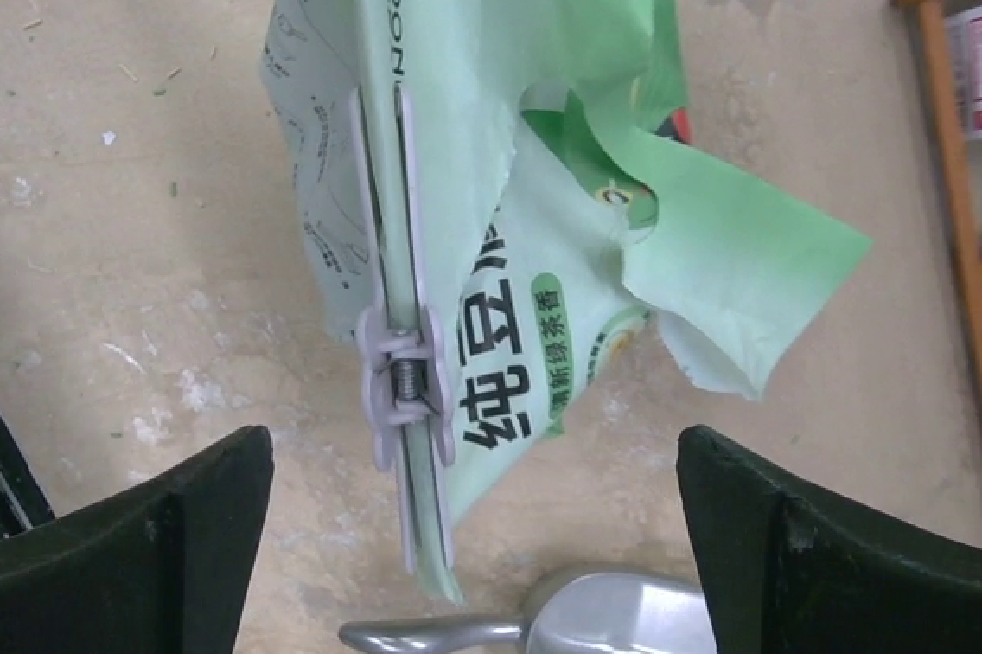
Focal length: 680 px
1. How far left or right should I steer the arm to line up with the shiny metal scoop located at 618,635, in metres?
Close to 0.082 m to the right.
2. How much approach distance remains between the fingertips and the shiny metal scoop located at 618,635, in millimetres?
47 mm forward.
